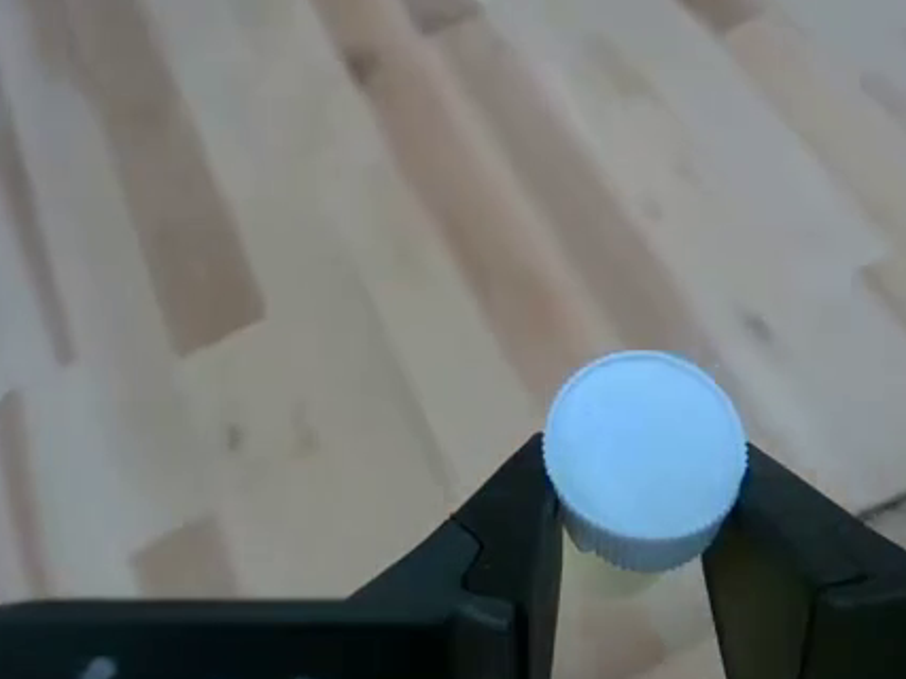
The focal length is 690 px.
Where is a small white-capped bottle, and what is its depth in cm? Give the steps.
Pixel: (641, 463)
Edge pixels: (646, 351), (646, 571)
Apparent span = 571 - 351 = 220 px
Real span: about 2.8 cm
Depth = focal length * real span / apparent span = 690 * 2.8 / 220 = 8.8 cm
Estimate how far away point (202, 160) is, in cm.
36.4
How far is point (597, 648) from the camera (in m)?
0.258
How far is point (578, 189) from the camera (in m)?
0.335
